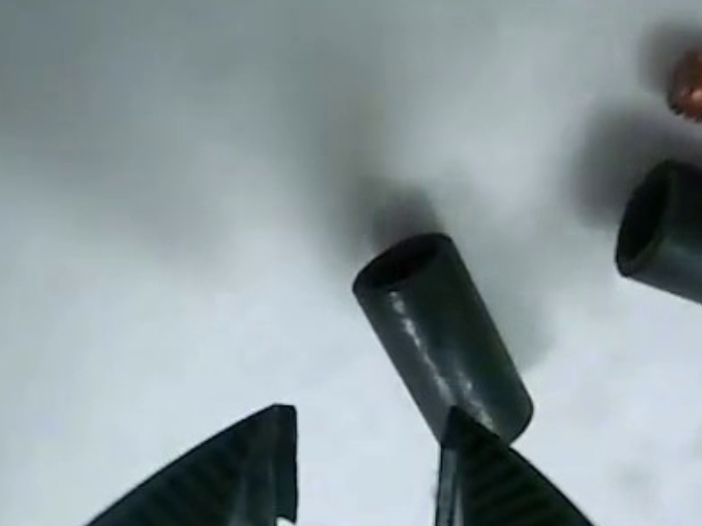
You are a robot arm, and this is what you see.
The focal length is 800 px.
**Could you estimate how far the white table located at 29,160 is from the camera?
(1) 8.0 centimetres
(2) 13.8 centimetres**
(2) 13.8 centimetres

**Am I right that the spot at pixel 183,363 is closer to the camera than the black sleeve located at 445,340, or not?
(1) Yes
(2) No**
(2) No

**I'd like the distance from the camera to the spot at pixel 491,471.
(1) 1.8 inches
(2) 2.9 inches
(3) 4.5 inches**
(3) 4.5 inches

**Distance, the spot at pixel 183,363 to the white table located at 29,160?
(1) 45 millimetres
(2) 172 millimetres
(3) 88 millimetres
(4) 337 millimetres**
(1) 45 millimetres

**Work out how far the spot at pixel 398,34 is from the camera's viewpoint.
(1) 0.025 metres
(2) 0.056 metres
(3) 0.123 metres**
(3) 0.123 metres

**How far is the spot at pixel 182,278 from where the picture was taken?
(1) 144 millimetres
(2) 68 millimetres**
(1) 144 millimetres

